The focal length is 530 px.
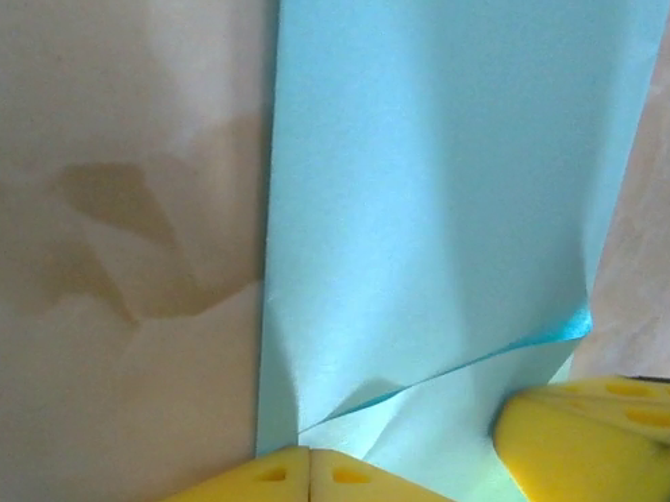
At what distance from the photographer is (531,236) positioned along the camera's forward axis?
0.376ft

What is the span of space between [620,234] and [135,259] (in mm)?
123

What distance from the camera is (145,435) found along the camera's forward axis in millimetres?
71

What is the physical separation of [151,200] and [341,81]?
0.030m

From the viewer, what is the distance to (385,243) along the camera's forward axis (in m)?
0.088

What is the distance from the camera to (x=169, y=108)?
0.061 metres

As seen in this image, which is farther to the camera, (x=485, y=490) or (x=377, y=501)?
(x=485, y=490)

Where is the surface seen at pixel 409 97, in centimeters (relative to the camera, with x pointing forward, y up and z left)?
(8.2, 2.3, -1.1)

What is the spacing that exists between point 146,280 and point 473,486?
0.106 m

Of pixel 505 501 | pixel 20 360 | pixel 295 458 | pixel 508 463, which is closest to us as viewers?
pixel 20 360

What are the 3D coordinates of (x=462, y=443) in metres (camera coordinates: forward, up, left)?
(0.123, -0.045, -0.030)

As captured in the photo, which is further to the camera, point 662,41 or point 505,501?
point 505,501

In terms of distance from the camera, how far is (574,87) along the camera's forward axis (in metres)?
0.107

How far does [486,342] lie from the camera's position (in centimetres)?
11.6

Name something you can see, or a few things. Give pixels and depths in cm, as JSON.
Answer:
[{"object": "faint stain", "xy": [114, 197], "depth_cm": 6.0}]

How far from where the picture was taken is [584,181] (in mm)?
120

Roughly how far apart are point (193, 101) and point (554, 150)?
77 millimetres

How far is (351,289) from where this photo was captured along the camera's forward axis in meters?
0.087
